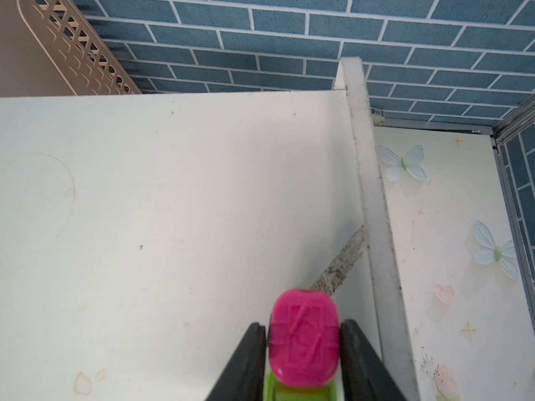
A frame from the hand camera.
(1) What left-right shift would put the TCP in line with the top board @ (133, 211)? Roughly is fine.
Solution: The sideways correction needed to align the end effector with the top board @ (133, 211) is 9 cm to the left.
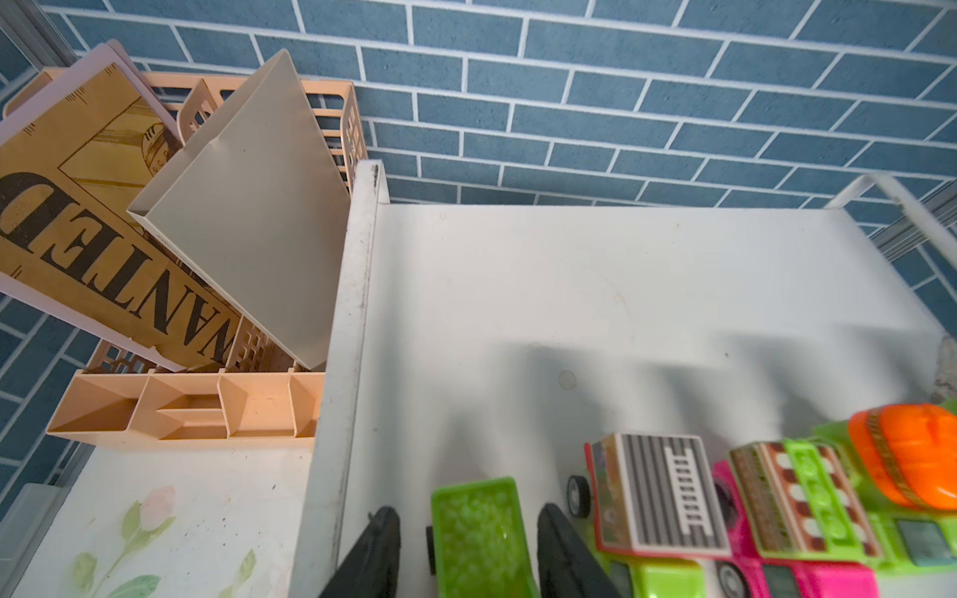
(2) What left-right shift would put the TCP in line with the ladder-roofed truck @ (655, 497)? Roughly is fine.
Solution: The sideways correction needed to align the end effector with the ladder-roofed truck @ (655, 497) is 5 cm to the right.
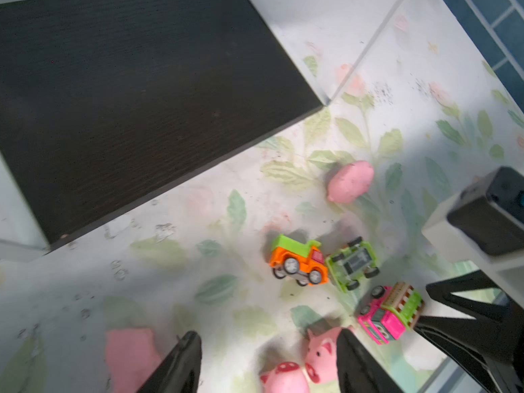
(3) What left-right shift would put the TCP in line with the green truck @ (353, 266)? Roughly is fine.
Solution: The sideways correction needed to align the end effector with the green truck @ (353, 266) is 7 cm to the right.
